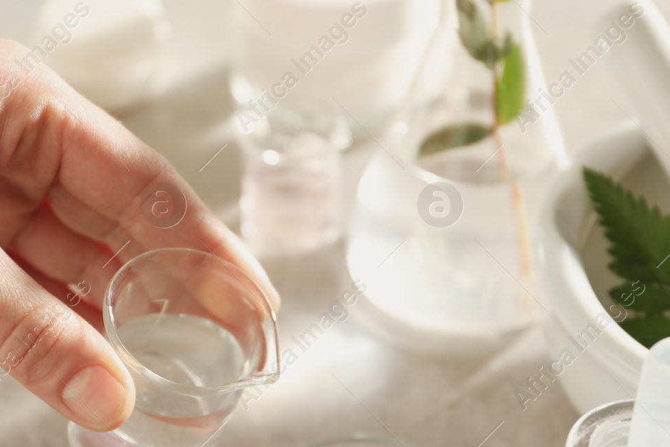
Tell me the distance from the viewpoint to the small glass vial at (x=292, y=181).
~42.4 cm
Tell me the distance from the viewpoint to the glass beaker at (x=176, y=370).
~34.0 cm
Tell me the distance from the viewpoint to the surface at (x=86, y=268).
~39.1 cm
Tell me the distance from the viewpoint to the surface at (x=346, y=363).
~39.5 cm
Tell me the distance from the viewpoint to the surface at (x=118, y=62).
~45.1 cm
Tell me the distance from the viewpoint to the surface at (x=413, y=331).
~40.2 cm
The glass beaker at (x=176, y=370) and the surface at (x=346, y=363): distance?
~6.8 cm
